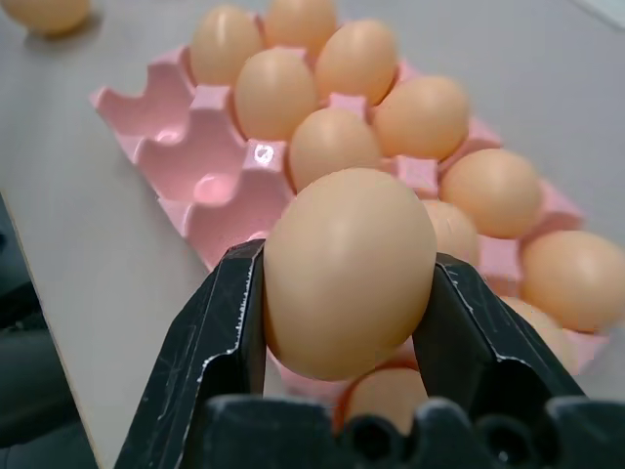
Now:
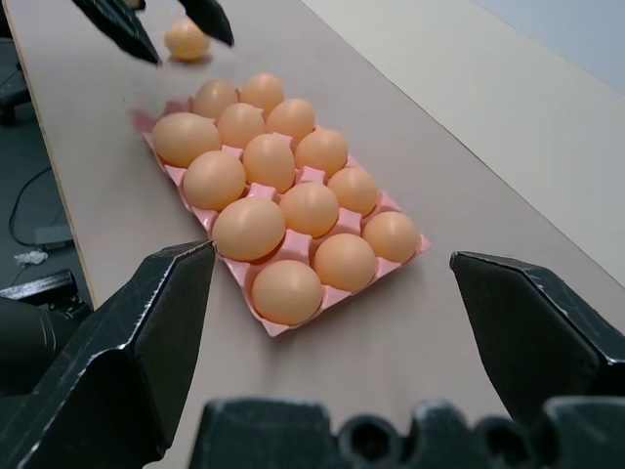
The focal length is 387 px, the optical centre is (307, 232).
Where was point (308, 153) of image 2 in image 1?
[400, 129]
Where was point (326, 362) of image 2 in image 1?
out of view
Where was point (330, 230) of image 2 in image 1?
hidden
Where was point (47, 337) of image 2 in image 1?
hidden
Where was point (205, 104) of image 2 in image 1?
[209, 57]
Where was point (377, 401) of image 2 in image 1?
out of view
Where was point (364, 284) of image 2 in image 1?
hidden
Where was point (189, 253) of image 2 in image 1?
on the gripper
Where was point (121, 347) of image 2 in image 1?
on the gripper
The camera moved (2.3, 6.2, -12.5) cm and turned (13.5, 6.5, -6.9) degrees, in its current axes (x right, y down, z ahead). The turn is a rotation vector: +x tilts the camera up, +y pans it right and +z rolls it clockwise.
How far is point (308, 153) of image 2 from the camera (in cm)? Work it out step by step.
Match in image 1: (400, 129)
Lens distortion: small
Corrected for the turn = (400, 129) rotated by (-13.5, -6.5, 6.9) degrees = (358, 232)
Disparity in y = 232 - 153 = 79 px
Pixels from centre = 232 - 232 = 0 px
Depth = (focal length * move down - pixels from centre * move ahead) / disparity = (387 * 6.2 - 0 * (-12.5)) / 79 = (2399.4 - 0) / 79 = 2399.4 / 79 = 30.4 cm
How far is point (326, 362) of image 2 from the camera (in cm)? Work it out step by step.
Match in image 1: out of view, so can't triangulate
Depth by eye: about 23.2 cm
